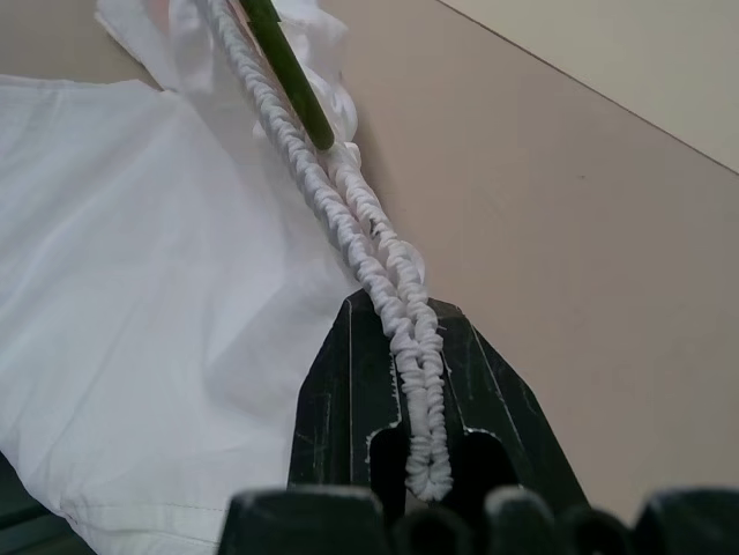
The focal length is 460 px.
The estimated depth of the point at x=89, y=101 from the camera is 318 millimeters.
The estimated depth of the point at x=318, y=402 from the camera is 61 millimeters.
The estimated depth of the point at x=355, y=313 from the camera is 72 millimeters.
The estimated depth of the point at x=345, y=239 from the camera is 79 millimeters.
